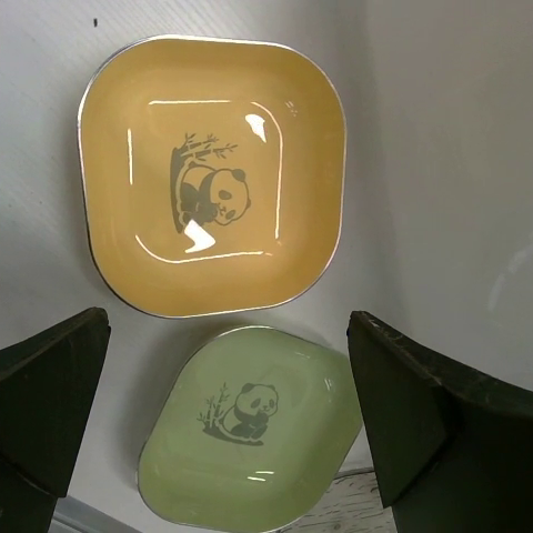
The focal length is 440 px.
In this image, is the yellow plate near (x=213, y=138) narrower than 70 millimetres?
no

Tell which is farther away: the yellow plate near (x=213, y=138) or the green plate near (x=255, y=430).
the green plate

